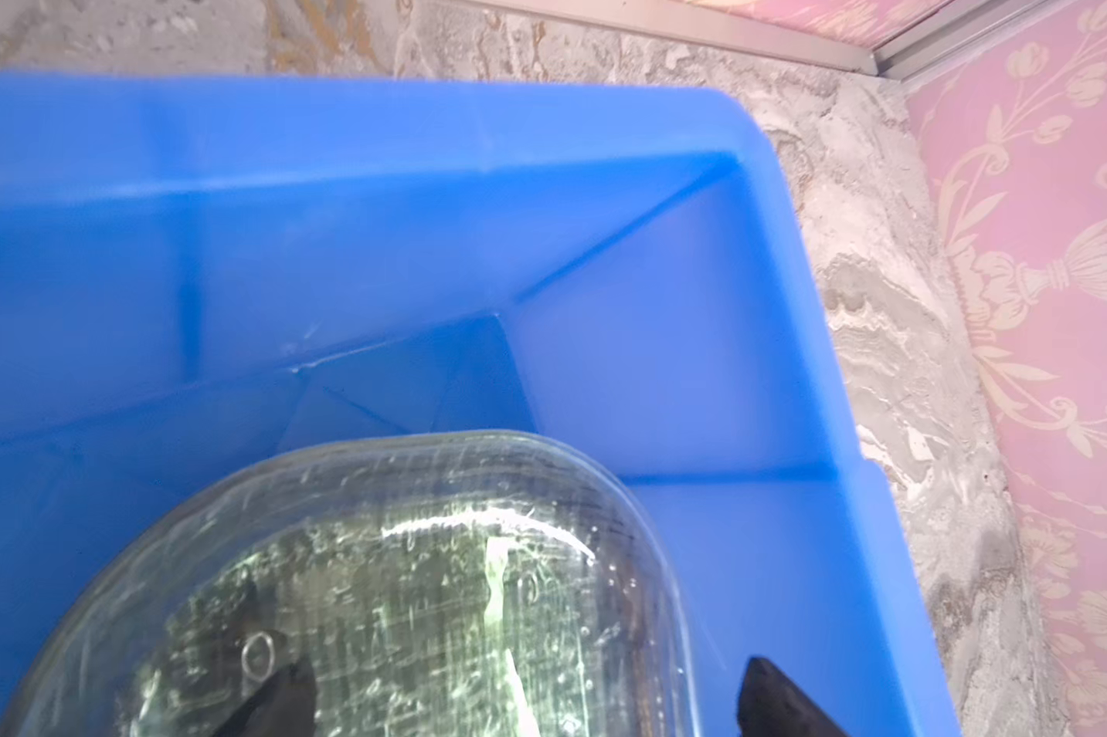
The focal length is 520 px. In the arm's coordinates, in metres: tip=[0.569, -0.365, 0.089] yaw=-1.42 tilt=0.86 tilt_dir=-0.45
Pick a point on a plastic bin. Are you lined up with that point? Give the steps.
Plastic bin: at (273, 112)
Going straight down, the gripper lands at: (463, 652)
Offset right in the image ≈ -0.053 m
Offset up in the image ≈ 0.068 m
Image right, in the arm's axes = (cos(yaw), sin(yaw)) = (cos(-1.42), sin(-1.42)) = (0.150, -0.989)
Image up, in the arm's axes = (-sin(yaw), cos(yaw)) = (0.989, 0.150)
Move = offset right × image right + offset up × image up = -0.053 × (0.150, -0.989) + 0.068 × (0.989, 0.150) = (0.059, 0.063) m
Goal = tip + move = (0.569, -0.365) + (0.059, 0.063) = (0.628, -0.302) m
Distance to move = √(0.059² + 0.063²) = 0.086 m
Lined up (within 0.02 m)? 0.086 ≥ 0.02, so no
